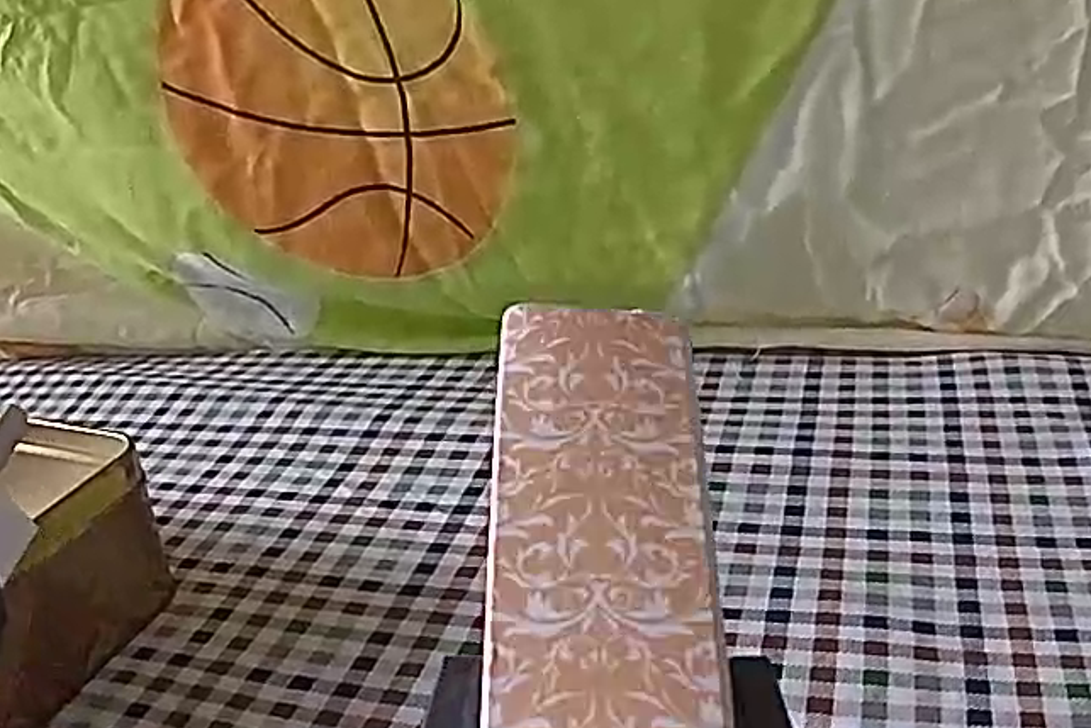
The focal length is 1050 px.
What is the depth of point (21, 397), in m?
0.47
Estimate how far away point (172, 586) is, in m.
0.31
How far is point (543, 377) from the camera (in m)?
0.13
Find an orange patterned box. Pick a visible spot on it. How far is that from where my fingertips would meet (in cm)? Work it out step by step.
Where the fingertips would meet: pixel (605, 705), depth: about 12.9 cm
Orange patterned box: pixel (606, 708), depth: about 9.8 cm
Ahead = object depth - fingertip depth = 9.8 - 12.9 = -3.1 cm
Right of the fingertips: about 0.0 cm
Down from the fingertips: about -0.8 cm
Straight-line distance = sqrt(ahead^2 + right^2 + down^2) = sqrt((-3.1)^2 + 0.0^2 + (-0.8)^2) = 3.2 cm
